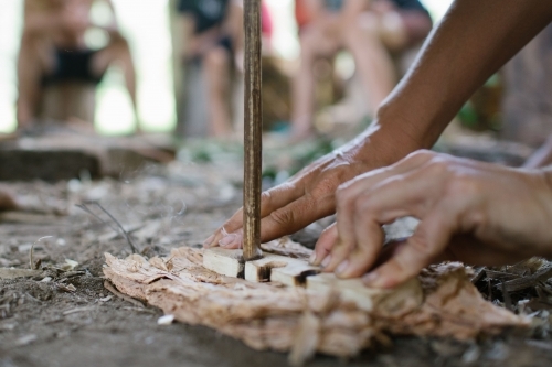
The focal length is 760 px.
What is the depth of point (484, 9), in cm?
82.3
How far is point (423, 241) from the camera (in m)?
0.62
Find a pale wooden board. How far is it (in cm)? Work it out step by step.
Location: (309, 278)
Edge pixels: (203, 256), (420, 302)
Size in the image = sqrt((420 - 203)^2 + (302 - 256)^2) = 222 px
Physical size ≈ 20.0 cm
Distance = focal length * physical size / size in the image = 760 * 20.0 / 222 = 68.5 cm
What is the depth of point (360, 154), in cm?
86.4
